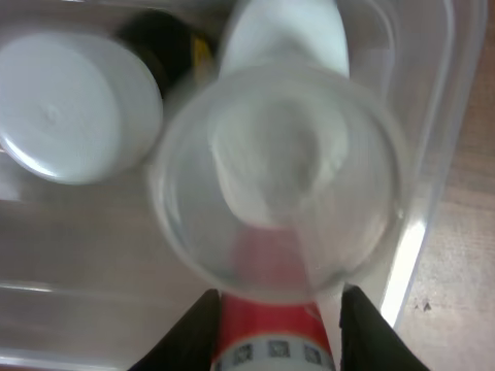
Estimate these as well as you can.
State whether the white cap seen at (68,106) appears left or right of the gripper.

left

